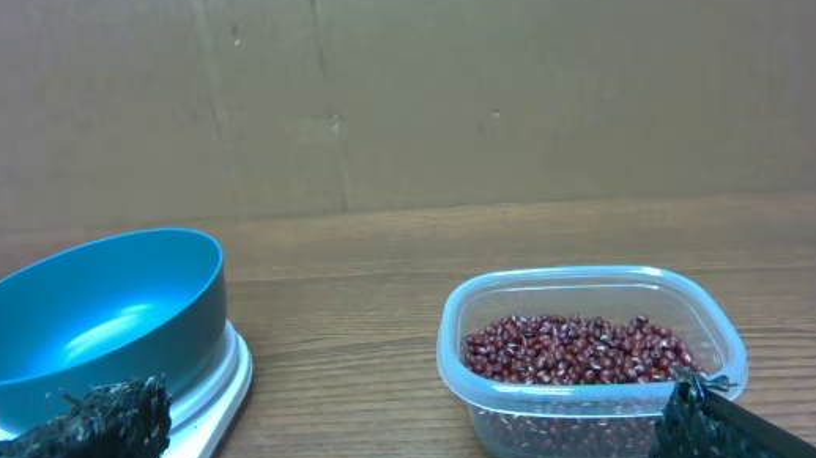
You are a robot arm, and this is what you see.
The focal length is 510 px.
Operator: What distance along the pointing axis separates the jaws from the white scale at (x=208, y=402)? No need to be exact.
Robot: ~18 centimetres
Operator: Given the gripper's current pointing direction, how far ahead of the fingertips is the blue bowl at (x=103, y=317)? No need to be exact.
Robot: ~25 centimetres
Operator: need to line the fingers up with the blue bowl, which way, left or right?
Robot: Left
